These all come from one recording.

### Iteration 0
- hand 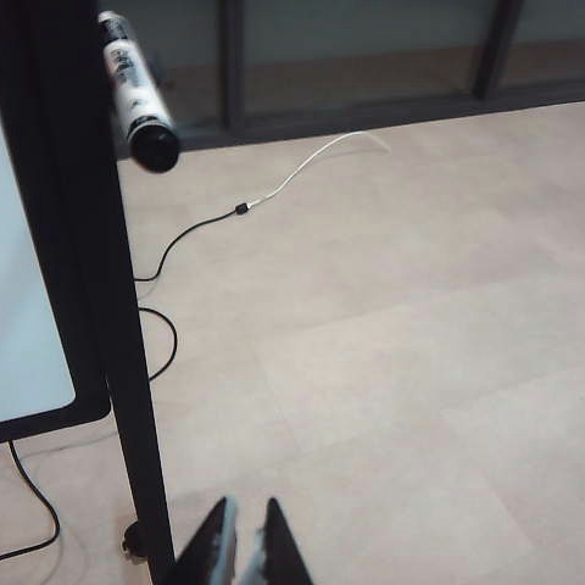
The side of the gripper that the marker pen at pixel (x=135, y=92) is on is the left.
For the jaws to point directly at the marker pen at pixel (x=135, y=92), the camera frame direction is up.
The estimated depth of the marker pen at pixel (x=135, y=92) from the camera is 18.4 cm.

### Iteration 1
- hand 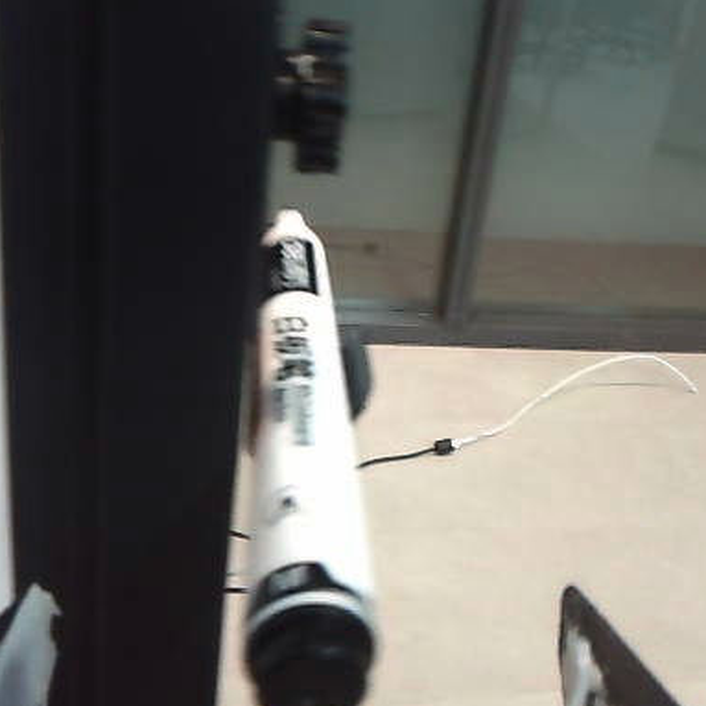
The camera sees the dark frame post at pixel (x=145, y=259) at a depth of 11.0 cm.
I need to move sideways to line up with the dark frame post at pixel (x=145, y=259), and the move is 2.3 cm left.
